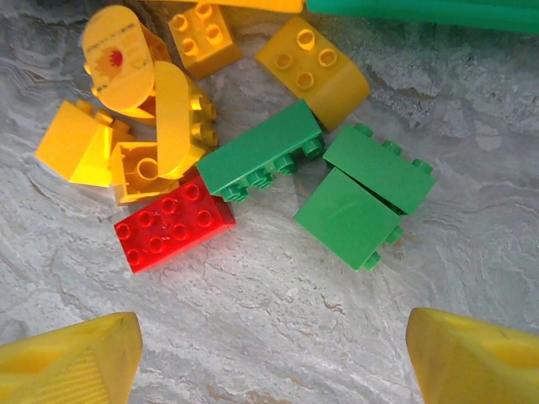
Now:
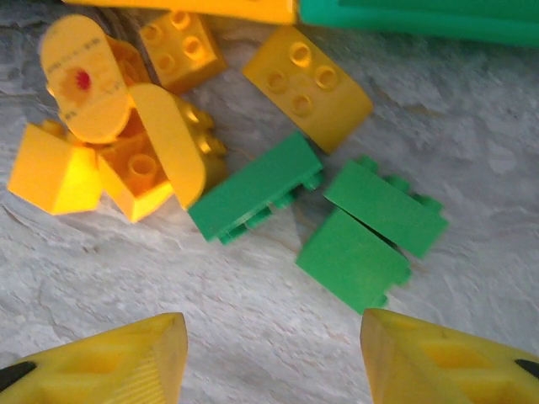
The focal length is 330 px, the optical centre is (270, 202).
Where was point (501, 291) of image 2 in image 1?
[492, 262]
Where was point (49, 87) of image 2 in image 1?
[86, 65]
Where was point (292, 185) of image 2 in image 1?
[293, 148]
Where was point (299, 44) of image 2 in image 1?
[305, 30]
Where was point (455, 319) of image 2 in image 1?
[447, 290]
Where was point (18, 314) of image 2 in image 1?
[29, 281]
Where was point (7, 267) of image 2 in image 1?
[25, 235]
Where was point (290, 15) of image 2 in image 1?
[298, 6]
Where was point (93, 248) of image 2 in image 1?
[107, 218]
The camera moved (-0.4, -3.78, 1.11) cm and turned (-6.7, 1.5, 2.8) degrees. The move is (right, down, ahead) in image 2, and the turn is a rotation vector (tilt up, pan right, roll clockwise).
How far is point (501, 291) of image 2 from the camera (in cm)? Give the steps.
Match in image 1: (492, 262)
Lens distortion: small
With the camera's turn undone = (492, 262) rotated by (6.7, -1.5, -2.8) degrees = (479, 212)
Disparity in y = 212 - 291 = -79 px
Pixels from centre = 212 - 202 = 10 px
Depth = (focal length × move down - pixels from centre × move ahead) / disparity = (330 × (-3.78) - 10 × 1.11) / (-79) = (-1247.4 - 11.1) / (-79) = -1258.5 / (-79) = 15.9 cm
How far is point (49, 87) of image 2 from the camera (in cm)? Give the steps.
Match in image 1: (86, 65)
Lens distortion: small
With the camera's turn undone = (86, 65) rotated by (6.7, -1.5, -2.8) degrees = (55, 25)
Disparity in y = 25 - 87 = -62 px
Pixels from centre = 25 - 202 = -177 px
Depth = (focal length × move down - pixels from centre × move ahead) / disparity = (330 × (-3.78) - (-177) × 1.11) / (-62) = (-1247.4 - (-196.47)) / (-62) = -1050.93 / (-62) = 17.0 cm
